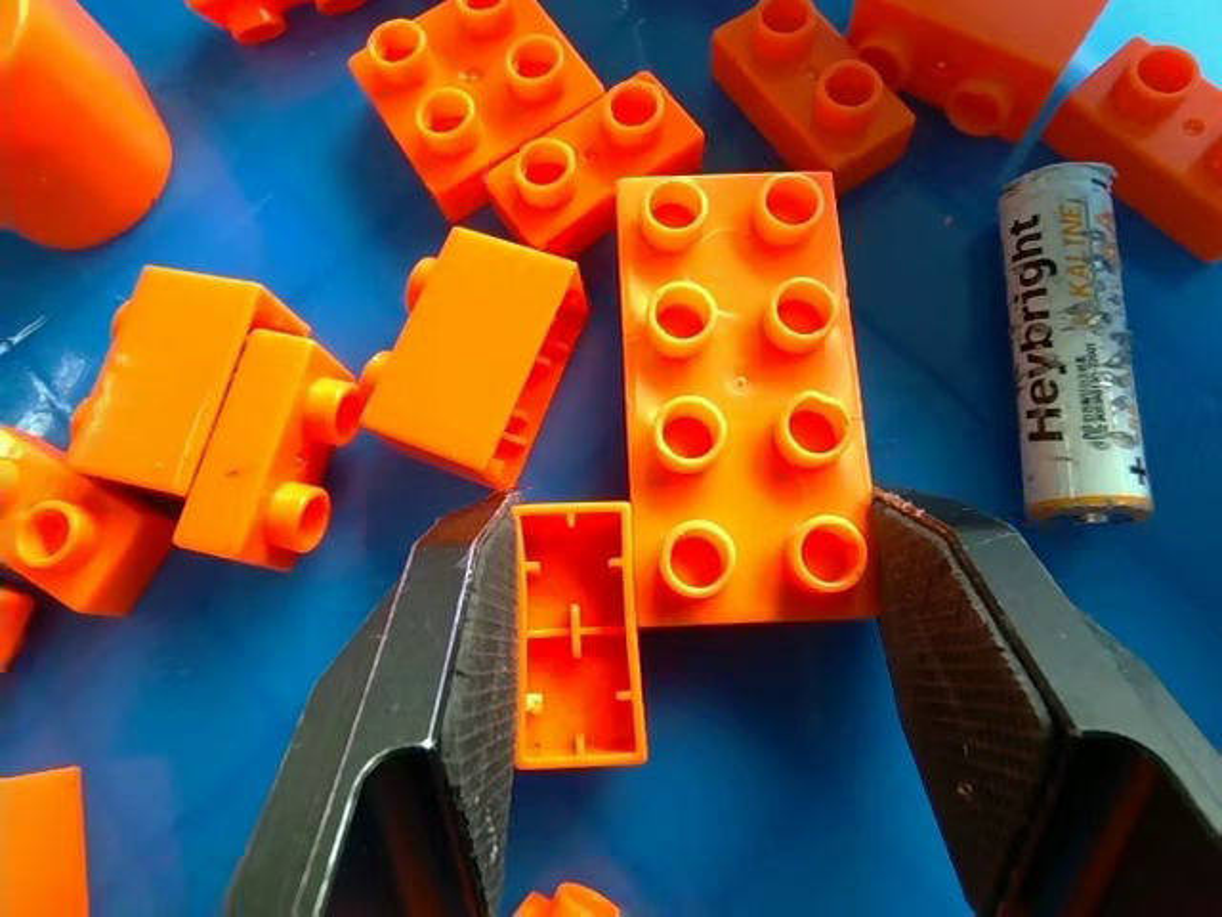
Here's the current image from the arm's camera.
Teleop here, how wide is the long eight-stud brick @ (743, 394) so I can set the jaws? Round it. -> about 3 centimetres
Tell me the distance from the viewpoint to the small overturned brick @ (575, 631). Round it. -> about 9 centimetres
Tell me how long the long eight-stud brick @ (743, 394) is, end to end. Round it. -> about 6 centimetres
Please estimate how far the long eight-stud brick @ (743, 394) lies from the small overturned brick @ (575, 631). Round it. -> about 4 centimetres
